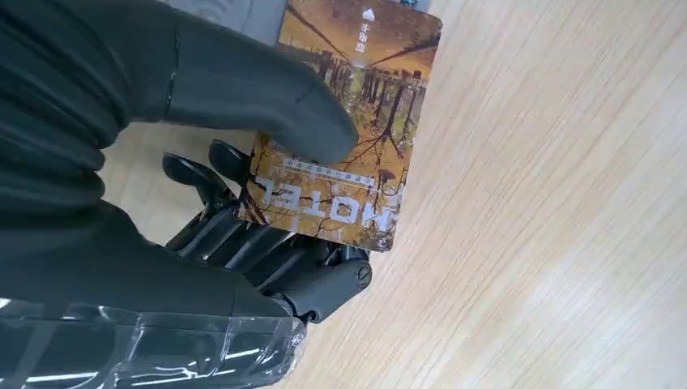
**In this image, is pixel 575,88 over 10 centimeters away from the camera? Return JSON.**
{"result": true}

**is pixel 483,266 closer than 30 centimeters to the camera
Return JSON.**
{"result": true}

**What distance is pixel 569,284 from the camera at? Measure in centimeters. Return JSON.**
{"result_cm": 21}

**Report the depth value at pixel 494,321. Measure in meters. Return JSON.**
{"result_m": 0.21}

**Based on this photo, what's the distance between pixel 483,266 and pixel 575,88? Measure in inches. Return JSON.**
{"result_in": 4}

